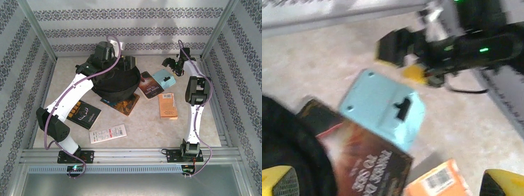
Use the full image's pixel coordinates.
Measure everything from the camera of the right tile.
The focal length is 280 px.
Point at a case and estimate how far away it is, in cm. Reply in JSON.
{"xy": [381, 110], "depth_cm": 49.8}
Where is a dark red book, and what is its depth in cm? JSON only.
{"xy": [367, 173], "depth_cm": 44.0}
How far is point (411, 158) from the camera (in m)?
0.485
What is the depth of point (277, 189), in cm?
7.9
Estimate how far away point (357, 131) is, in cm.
47.5
